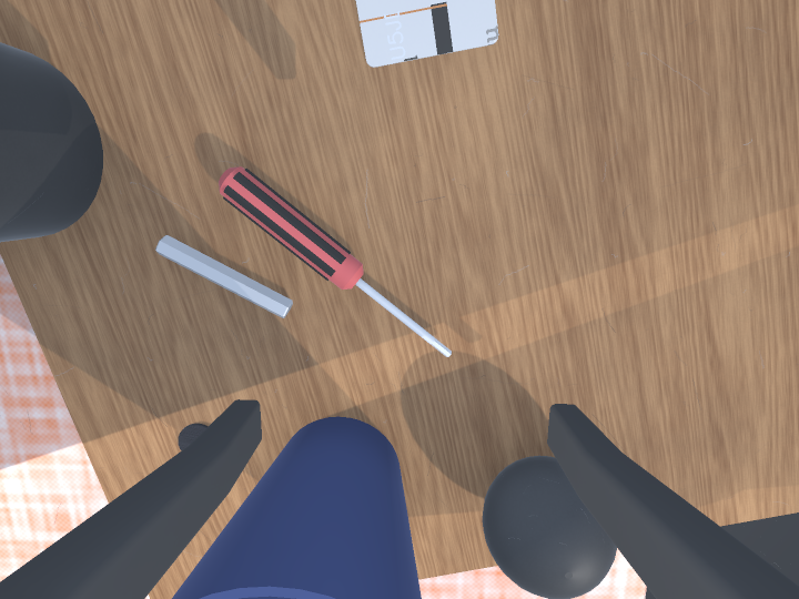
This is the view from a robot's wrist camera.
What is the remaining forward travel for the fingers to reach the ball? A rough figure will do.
41 mm.
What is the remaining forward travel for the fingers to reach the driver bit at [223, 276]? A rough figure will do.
83 mm.
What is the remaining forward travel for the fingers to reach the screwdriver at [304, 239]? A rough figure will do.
76 mm.
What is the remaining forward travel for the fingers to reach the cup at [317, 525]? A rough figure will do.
6 mm.
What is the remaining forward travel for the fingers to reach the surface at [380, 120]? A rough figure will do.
90 mm.
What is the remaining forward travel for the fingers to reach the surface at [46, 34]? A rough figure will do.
90 mm.
